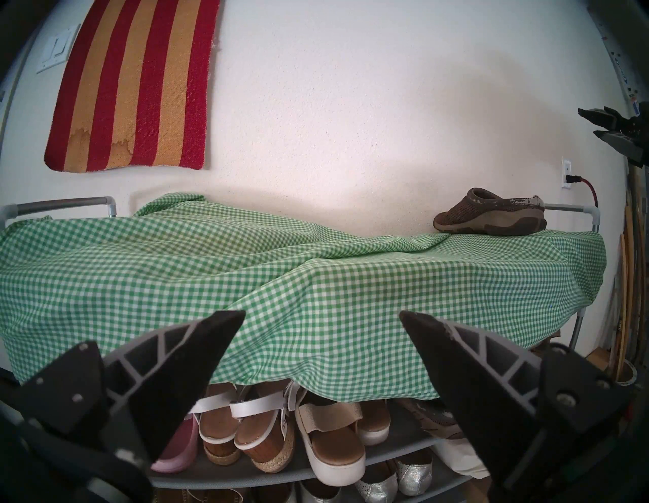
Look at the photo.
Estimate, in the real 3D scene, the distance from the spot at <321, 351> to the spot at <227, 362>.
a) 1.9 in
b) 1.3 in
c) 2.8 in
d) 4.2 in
c
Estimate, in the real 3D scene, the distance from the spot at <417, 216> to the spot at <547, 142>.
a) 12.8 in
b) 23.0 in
b
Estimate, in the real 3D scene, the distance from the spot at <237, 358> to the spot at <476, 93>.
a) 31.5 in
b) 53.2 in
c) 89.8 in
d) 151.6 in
a
